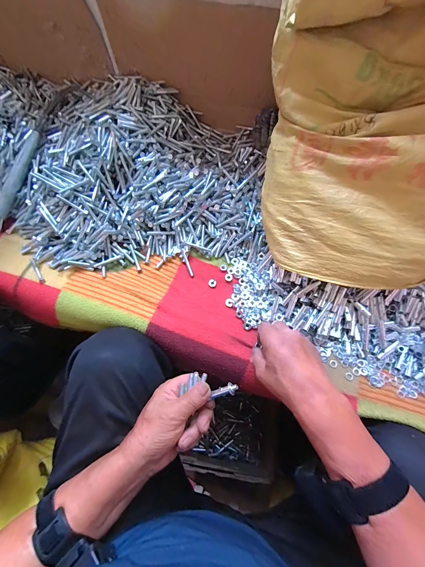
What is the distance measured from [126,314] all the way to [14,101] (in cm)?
53.5

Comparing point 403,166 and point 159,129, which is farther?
point 159,129

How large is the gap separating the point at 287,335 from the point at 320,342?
11.6cm

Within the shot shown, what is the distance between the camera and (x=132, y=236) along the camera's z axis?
1.655ft

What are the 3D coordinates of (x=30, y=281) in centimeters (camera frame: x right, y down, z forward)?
(-33.1, -0.3, 47.0)

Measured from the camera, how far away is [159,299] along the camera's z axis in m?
0.466

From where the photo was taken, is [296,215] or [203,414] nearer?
[203,414]

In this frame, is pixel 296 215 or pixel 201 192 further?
pixel 201 192

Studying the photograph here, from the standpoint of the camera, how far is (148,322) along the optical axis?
0.444m

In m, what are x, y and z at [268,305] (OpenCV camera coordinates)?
(0.101, 0.040, 0.466)

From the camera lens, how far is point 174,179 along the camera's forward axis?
507 mm

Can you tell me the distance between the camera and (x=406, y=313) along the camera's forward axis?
0.443 m

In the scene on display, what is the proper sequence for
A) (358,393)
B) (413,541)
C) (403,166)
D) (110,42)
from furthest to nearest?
(110,42) → (358,393) → (403,166) → (413,541)

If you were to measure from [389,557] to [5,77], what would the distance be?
1.008 m

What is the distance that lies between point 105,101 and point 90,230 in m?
0.268

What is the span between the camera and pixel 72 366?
38.1 centimetres

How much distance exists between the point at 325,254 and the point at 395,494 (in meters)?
0.288

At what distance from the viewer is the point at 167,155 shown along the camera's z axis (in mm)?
512

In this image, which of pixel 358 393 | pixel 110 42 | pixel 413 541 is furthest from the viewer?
pixel 110 42

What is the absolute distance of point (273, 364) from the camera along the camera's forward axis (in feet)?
1.121

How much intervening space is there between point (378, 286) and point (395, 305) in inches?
2.65

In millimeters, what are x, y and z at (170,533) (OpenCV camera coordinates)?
(-49, 289, 299)

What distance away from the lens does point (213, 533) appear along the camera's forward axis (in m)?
0.304
